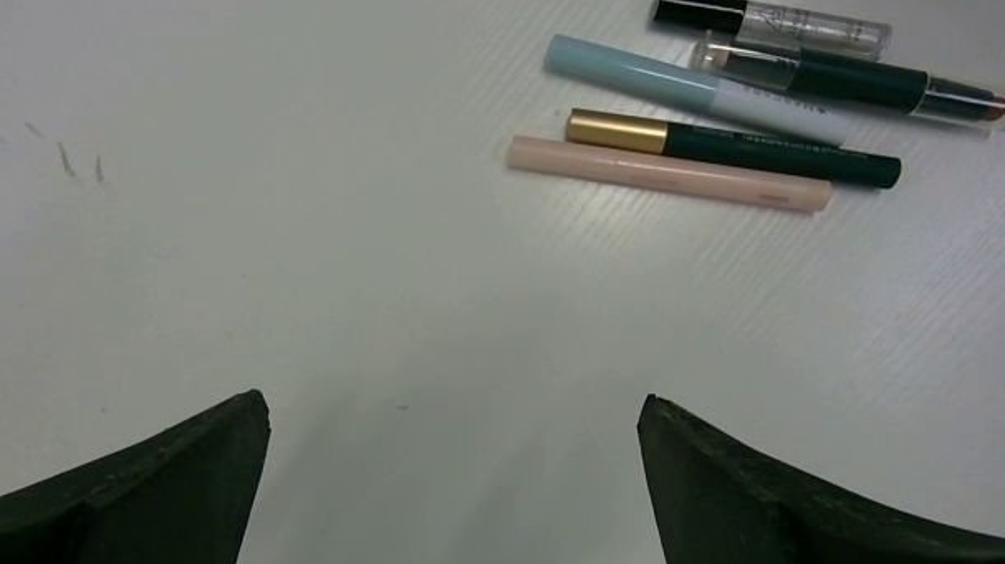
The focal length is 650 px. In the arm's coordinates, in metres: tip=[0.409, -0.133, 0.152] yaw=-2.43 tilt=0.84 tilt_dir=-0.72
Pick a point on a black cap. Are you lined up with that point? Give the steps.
Black cap: pixel (691, 9)
Going straight down, the gripper lands at: (515, 355)
Gap right in the picture ≈ 0.073 m
Gap up in the picture ≈ 0.139 m
Picture right, in the arm's axes = (cos(yaw), sin(yaw)) = (cos(-2.43), sin(-2.43)) = (-0.757, -0.653)
Picture up, in the arm's axes = (-sin(yaw), cos(yaw)) = (0.653, -0.757)
Move = gap right · picture right + gap up · picture up = 0.073 · (-0.757, -0.653) + 0.139 · (0.653, -0.757) = (0.036, -0.153) m
Target = tip + move = (0.409, -0.133) + (0.036, -0.153) = (0.445, -0.286) m
Length of the move = √(0.036² + (-0.153)²) = 0.157 m
Lined up (within 0.02 m)? 0.157 ≥ 0.02, so no
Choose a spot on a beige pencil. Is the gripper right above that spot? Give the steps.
Beige pencil: pixel (595, 162)
Going straight down, the gripper lands at: (515, 355)
Gap right in the picture ≈ 0.035 m
Gap up in the picture ≈ 0.081 m
Picture right, in the arm's axes = (cos(yaw), sin(yaw)) = (cos(-2.43), sin(-2.43)) = (-0.757, -0.653)
Picture up, in the arm's axes = (-sin(yaw), cos(yaw)) = (0.653, -0.757)
Move = gap right · picture right + gap up · picture up = 0.035 · (-0.757, -0.653) + 0.081 · (0.653, -0.757) = (0.026, -0.084) m
Target = tip + move = (0.409, -0.133) + (0.026, -0.084) = (0.435, -0.217) m
Length of the move = √(0.026² + (-0.084)²) = 0.088 m
Lined up (within 0.02 m)? 0.088 ≥ 0.02, so no
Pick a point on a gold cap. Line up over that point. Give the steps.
Gold cap: pixel (591, 128)
Going straight down, the gripper lands at: (515, 355)
Gap right in the picture ≈ 0.034 m
Gap up in the picture ≈ 0.095 m
Picture right, in the arm's axes = (cos(yaw), sin(yaw)) = (cos(-2.43), sin(-2.43)) = (-0.757, -0.653)
Picture up, in the arm's axes = (-sin(yaw), cos(yaw)) = (0.653, -0.757)
Move = gap right · picture right + gap up · picture up = 0.034 · (-0.757, -0.653) + 0.095 · (0.653, -0.757) = (0.036, -0.094) m
Target = tip + move = (0.409, -0.133) + (0.036, -0.094) = (0.445, -0.227) m
Length of the move = √(0.036² + (-0.094)²) = 0.101 m
Lined up already (within 0.02 m)? 0.101 ≥ 0.02, so no
